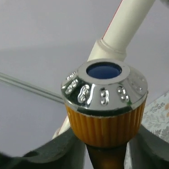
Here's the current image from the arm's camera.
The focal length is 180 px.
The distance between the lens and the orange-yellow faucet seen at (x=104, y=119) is 80 millimeters.
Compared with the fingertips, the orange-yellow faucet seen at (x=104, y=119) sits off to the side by 1 millimeter left.
